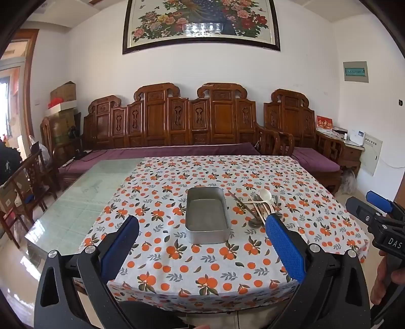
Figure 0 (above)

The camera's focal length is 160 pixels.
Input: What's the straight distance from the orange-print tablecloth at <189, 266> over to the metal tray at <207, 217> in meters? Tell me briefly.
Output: About 0.19 meters, straight-line.
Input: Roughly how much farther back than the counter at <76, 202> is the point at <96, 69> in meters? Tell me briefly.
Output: Something like 0.79 meters.
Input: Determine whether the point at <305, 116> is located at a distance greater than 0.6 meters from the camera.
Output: Yep.
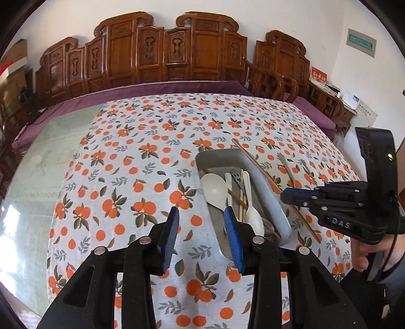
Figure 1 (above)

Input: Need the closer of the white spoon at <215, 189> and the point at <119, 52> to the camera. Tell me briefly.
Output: The white spoon at <215, 189>, it seems.
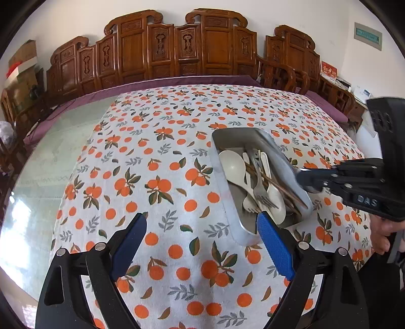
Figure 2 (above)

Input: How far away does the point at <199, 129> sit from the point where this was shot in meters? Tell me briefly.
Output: It's roughly 0.38 meters from the lens.
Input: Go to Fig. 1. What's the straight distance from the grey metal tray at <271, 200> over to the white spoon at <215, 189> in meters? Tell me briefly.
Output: It comes to 0.11 meters.
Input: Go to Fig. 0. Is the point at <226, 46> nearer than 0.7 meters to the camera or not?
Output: Nope.
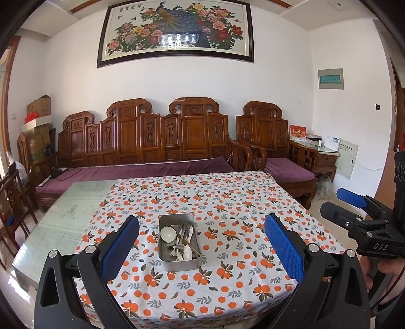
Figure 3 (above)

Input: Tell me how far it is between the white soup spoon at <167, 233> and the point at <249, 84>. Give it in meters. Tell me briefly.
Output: It comes to 1.74 meters.
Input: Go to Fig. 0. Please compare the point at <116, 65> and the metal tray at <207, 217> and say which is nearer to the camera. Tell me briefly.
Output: The metal tray at <207, 217>, I think.
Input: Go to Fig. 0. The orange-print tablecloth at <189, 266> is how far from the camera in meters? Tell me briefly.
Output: The orange-print tablecloth at <189, 266> sits about 0.33 meters away.
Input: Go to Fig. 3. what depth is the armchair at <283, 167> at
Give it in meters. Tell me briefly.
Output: The depth is 1.38 meters.
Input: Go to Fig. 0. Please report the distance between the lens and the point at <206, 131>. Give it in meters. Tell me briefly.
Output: About 1.56 meters.
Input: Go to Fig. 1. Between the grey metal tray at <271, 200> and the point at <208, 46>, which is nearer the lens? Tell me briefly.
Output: The grey metal tray at <271, 200> is nearer the lens.
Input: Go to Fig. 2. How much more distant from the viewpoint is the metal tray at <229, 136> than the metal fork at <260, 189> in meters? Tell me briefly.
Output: Something like 0.07 meters.
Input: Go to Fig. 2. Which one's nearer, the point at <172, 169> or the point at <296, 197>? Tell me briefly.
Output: The point at <296, 197> is nearer.
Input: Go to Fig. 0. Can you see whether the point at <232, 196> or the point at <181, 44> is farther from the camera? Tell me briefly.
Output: My answer is the point at <181, 44>.
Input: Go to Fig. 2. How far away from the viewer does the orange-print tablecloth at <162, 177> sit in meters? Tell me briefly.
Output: Roughly 0.28 meters from the viewpoint.
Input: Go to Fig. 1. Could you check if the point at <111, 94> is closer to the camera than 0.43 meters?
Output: Nope.
